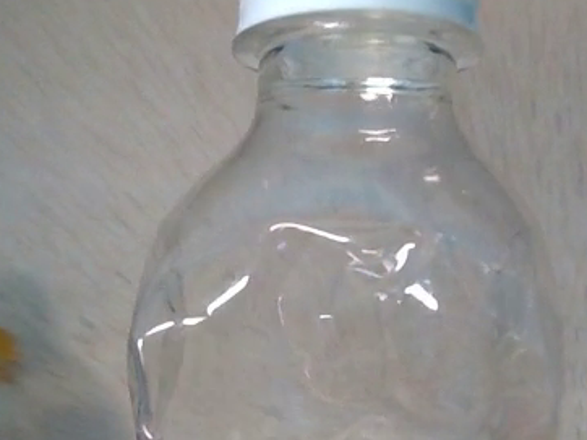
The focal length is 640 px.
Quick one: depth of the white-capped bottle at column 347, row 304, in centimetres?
About 7.4 centimetres

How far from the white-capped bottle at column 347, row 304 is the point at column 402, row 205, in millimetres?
About 14 millimetres

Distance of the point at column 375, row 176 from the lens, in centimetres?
About 7.8 centimetres

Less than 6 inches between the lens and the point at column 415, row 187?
Yes

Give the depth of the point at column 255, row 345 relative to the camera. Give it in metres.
About 0.076 metres

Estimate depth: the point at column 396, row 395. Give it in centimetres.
About 7.1 centimetres

